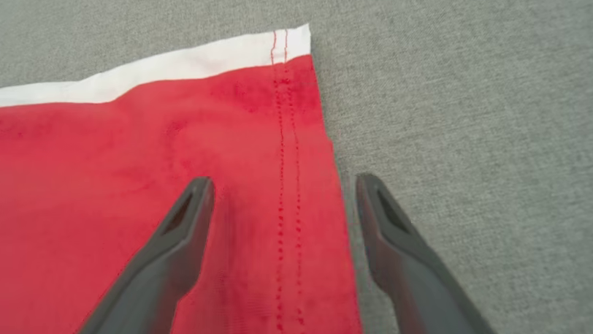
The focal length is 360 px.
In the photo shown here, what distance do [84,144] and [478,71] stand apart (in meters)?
0.163

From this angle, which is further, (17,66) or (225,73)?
(17,66)

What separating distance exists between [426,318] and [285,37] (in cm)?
12.2

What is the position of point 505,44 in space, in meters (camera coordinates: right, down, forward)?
(0.085, -0.050, 0.148)

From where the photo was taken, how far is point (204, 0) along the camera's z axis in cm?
19.5

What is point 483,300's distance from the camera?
0.371 feet

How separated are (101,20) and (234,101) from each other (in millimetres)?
132

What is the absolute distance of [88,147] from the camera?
14.2 centimetres

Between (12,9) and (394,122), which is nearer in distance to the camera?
(394,122)

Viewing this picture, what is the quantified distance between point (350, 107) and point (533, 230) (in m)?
0.075

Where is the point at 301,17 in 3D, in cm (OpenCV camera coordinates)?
(0.3, -7.3, 17.4)

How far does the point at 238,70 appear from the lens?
146 millimetres

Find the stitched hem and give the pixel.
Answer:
(288, 224)

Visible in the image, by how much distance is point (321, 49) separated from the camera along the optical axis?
6.43 inches

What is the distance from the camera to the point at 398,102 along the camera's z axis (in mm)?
145

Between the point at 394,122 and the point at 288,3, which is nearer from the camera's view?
the point at 394,122

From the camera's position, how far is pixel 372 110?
0.145 metres

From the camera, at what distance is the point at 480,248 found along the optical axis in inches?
4.68
